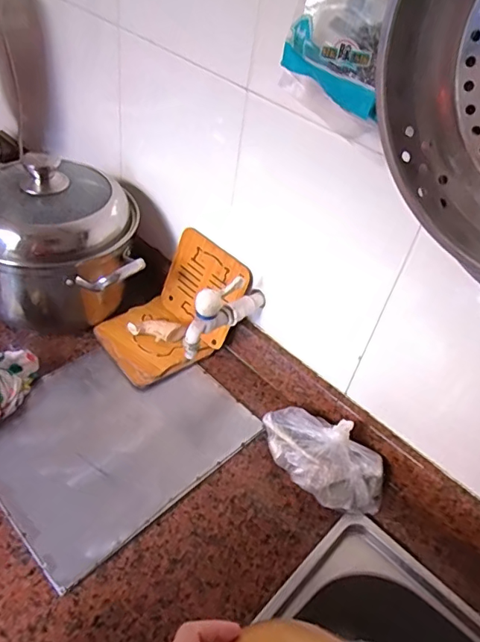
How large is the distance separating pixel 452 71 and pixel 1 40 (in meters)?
0.713

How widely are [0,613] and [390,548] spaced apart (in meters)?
0.420

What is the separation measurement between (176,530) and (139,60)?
635 millimetres

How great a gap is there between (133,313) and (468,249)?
519mm

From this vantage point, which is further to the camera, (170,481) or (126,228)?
(126,228)

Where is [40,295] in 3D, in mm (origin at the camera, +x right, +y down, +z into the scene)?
(-285, -36, 711)

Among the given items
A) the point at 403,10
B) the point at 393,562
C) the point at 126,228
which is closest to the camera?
the point at 403,10

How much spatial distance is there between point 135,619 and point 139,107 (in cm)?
67.4

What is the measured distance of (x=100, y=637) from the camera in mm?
487

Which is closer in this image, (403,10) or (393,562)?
(403,10)

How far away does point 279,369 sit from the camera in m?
0.710

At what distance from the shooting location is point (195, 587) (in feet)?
1.733

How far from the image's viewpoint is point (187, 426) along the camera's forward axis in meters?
0.767

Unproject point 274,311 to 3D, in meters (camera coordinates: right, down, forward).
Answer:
(0.049, -0.013, 0.712)

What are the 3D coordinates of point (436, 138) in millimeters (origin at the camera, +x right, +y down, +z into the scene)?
(158, -147, 403)

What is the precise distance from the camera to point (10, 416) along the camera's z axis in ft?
2.083

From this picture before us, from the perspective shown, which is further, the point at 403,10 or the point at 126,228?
the point at 126,228

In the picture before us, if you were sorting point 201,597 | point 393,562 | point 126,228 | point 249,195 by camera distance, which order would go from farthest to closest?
point 126,228 → point 249,195 → point 393,562 → point 201,597

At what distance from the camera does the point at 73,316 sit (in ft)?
2.496

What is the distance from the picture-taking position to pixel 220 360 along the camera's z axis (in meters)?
0.754

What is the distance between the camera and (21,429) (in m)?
0.634

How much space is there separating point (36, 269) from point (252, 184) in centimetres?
31.0

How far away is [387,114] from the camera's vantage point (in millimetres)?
395
